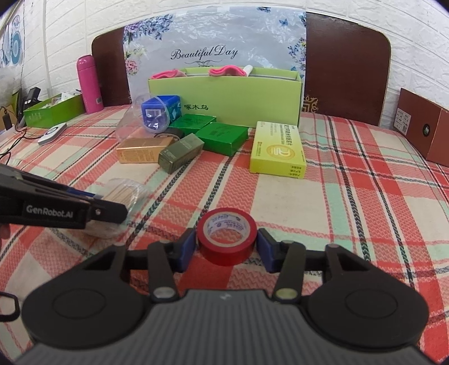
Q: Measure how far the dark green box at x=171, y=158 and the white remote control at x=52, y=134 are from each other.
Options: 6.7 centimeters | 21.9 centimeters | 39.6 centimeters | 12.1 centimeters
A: 39.6 centimeters
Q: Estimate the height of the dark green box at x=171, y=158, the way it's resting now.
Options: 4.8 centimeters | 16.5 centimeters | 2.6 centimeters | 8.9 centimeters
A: 2.6 centimeters
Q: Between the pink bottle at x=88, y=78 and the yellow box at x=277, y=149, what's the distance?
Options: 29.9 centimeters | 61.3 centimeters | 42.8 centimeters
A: 61.3 centimeters
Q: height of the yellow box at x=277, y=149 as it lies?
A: 2.1 centimeters.
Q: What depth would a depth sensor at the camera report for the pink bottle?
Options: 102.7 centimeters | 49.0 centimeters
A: 49.0 centimeters
